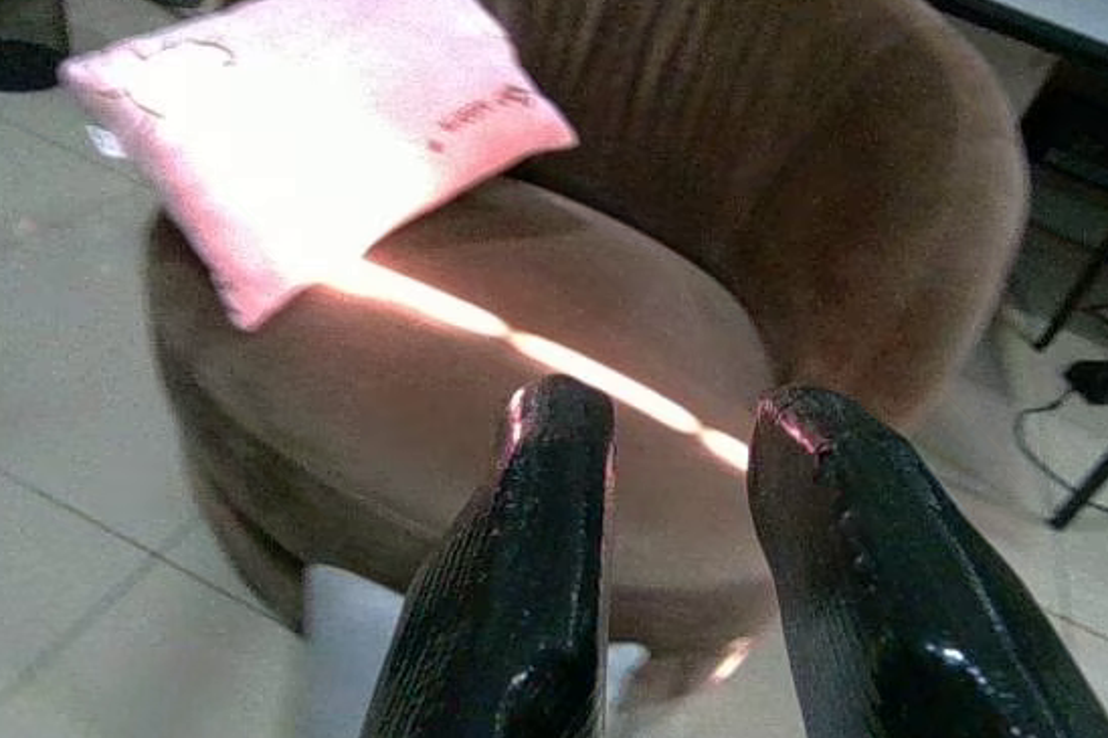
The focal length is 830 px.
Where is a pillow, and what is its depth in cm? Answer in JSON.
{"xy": [302, 120], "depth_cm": 70.6}
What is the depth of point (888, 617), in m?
0.063
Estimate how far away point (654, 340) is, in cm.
82.5
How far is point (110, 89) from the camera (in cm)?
68.0
